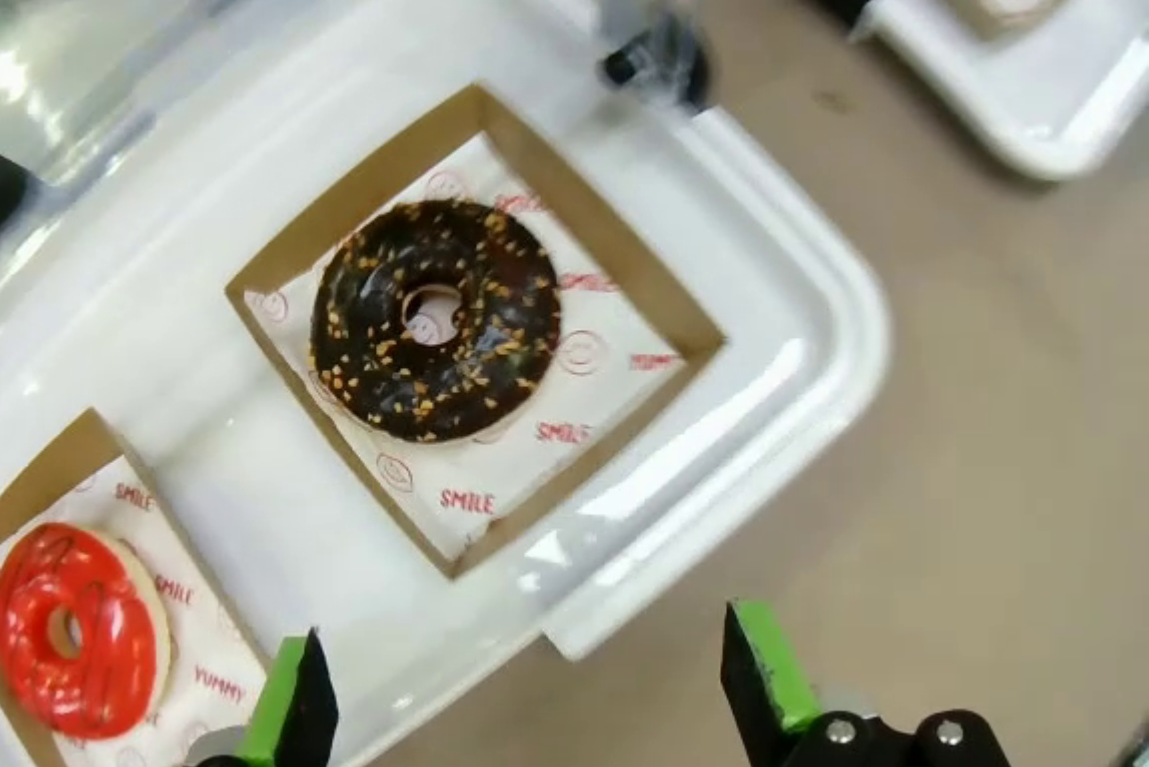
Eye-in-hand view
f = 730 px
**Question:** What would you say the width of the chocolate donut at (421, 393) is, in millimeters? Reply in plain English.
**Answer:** The chocolate donut at (421, 393) is approximately 88 mm in width.

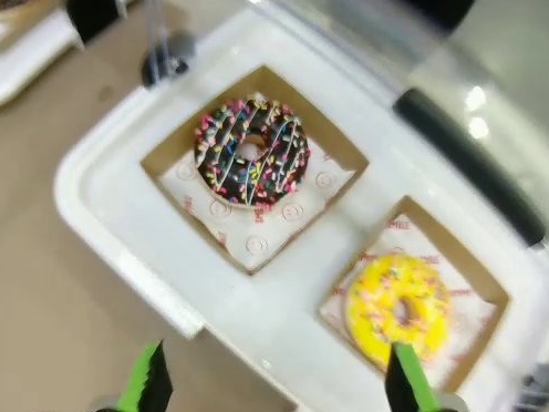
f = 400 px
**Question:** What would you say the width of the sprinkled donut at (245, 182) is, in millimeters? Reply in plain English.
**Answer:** The sprinkled donut at (245, 182) is approximately 91 mm in width.

